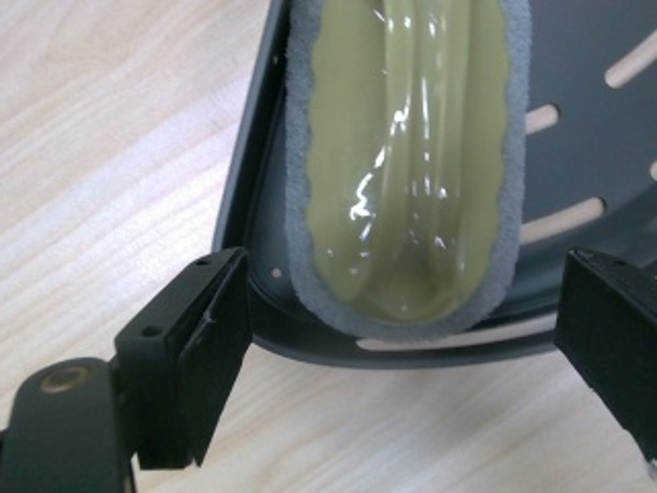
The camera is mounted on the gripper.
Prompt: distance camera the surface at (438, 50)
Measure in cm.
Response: That's 12.7 cm.

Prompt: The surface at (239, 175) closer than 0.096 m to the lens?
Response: No

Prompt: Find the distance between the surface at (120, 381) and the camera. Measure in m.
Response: I'd say 0.068 m.

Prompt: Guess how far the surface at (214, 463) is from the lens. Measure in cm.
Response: Somewhere near 18.9 cm.

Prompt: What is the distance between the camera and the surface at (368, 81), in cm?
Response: Looks like 13.4 cm.

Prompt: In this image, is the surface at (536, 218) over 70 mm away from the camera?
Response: Yes

